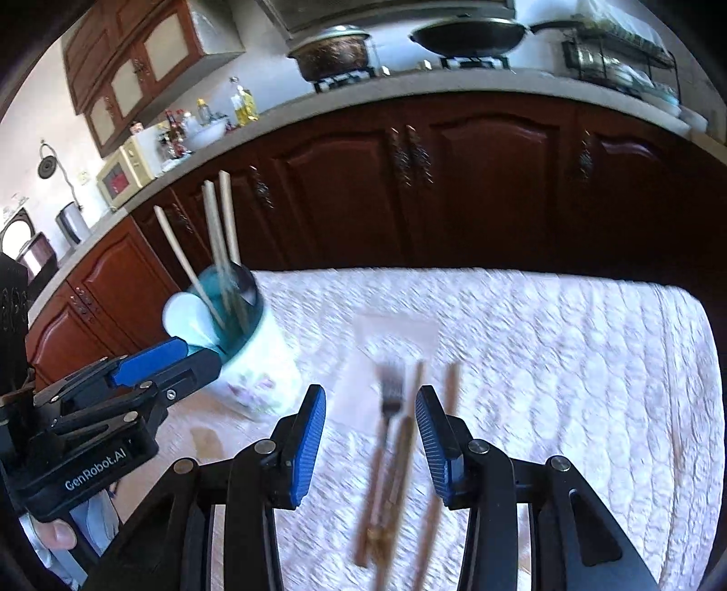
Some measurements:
Input: Depth of the wooden handle located at (389,409) from the viewer? In inches, please.
Output: Approximately 10.5 in.
Input: Which has more distance from the camera: the teal-rimmed white floral utensil holder located at (258,363) or the spot at pixel (580,246)?
Output: The spot at pixel (580,246) is further.
Input: Which one is closer up, the spot at pixel (572,255) or the spot at pixel (360,417)?
Output: The spot at pixel (360,417), by the look of it.
